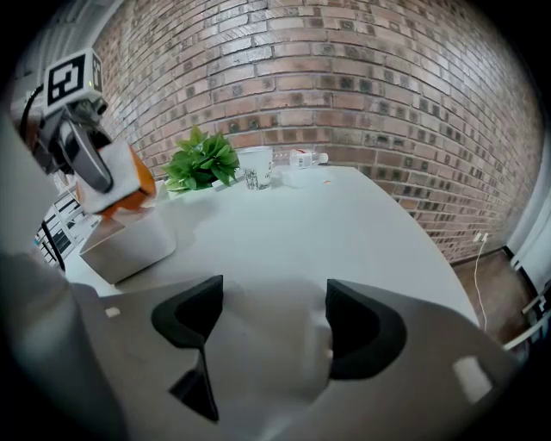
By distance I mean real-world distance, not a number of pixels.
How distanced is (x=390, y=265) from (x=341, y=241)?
6.0cm

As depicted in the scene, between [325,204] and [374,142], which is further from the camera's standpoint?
[374,142]

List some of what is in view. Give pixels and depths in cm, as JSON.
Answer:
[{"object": "bench", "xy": [326, 223], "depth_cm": 16.7}]

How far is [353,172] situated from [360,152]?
92mm

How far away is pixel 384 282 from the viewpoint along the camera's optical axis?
93 millimetres

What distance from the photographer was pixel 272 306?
9.3cm

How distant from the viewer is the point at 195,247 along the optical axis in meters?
0.149

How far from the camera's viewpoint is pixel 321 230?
0.520 ft

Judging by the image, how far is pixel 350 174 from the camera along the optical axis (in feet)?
1.040

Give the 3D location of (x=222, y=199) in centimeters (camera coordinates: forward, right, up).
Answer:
(24.6, -10.7, 3.8)

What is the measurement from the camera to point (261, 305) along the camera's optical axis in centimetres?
9.4

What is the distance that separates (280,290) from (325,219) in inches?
4.52

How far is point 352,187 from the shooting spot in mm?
252

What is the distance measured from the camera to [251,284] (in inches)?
4.29

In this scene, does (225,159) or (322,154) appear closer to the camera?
(225,159)

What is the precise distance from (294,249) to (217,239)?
97mm

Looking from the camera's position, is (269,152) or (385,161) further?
(385,161)

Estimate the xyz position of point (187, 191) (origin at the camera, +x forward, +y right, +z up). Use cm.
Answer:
(30.4, -23.8, 7.2)
